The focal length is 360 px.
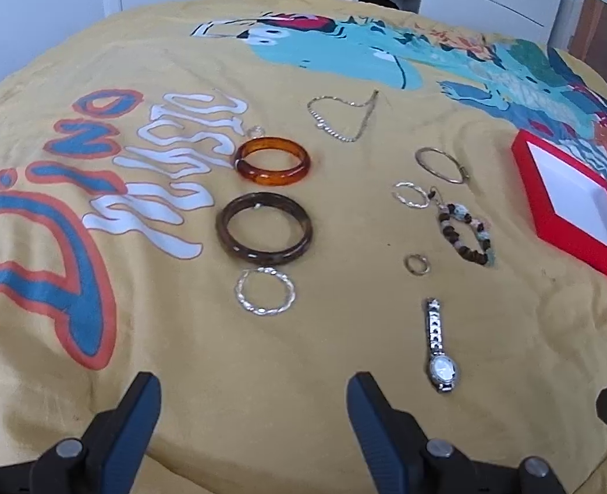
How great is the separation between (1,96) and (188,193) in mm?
548

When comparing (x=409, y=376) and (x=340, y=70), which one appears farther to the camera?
(x=340, y=70)

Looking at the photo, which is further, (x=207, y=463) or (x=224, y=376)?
(x=224, y=376)

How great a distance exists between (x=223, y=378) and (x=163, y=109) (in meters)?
0.342

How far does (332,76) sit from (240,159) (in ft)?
0.926

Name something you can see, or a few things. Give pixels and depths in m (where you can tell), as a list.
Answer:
- amber bangle (273,161)
- thin gold bangle (440,165)
- small ring (417,264)
- chain necklace (344,119)
- silver watch (439,346): 0.238 m
- beaded bracelet (465,233)

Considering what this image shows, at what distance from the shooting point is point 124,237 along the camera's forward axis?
244 millimetres

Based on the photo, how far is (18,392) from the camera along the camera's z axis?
0.143 m

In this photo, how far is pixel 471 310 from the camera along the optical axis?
0.264 metres

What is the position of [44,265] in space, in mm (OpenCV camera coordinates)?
(-195, 9, 219)

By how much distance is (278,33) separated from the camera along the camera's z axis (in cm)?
67.6

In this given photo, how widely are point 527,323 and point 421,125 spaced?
0.304 meters

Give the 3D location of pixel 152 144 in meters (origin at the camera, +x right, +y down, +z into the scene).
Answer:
(-0.154, -0.110, 0.340)

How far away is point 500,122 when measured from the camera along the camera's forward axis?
523 mm

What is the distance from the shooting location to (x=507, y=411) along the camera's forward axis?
20.7 cm

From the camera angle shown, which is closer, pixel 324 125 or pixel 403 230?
pixel 403 230

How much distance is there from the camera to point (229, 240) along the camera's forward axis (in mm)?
262

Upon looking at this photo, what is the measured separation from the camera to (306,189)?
1.084 feet
